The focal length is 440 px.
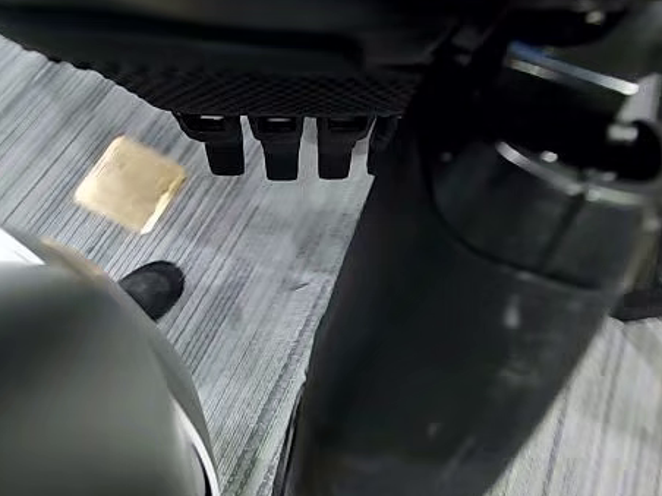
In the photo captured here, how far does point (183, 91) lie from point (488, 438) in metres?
0.072

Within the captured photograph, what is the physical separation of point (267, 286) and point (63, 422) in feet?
1.643

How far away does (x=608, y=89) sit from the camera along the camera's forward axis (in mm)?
49

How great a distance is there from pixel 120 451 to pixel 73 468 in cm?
1.2

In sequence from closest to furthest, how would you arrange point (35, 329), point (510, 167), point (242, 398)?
point (510, 167), point (35, 329), point (242, 398)

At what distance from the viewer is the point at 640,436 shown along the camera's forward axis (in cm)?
65.2

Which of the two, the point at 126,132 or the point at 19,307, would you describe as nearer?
the point at 19,307

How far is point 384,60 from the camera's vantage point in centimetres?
5.8

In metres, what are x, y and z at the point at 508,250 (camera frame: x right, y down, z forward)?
(0.019, 0.000, 0.048)

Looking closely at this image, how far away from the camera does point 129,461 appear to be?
113 millimetres

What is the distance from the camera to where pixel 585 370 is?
0.664 m

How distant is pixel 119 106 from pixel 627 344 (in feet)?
2.748

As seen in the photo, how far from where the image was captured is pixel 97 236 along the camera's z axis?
580 millimetres

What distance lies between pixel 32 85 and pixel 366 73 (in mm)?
727

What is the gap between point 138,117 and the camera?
0.633 metres

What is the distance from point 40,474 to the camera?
0.095m

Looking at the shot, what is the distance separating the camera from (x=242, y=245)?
2.018 feet

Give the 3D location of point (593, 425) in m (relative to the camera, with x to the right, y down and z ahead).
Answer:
(0.368, 0.247, 0.643)

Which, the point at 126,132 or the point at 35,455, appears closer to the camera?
the point at 35,455

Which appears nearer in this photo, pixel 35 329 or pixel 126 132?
pixel 35 329

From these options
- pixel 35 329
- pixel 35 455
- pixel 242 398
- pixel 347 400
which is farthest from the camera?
pixel 242 398

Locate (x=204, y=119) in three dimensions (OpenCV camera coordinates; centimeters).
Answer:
(-3.5, -3.6, 12.1)

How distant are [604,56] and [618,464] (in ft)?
2.490
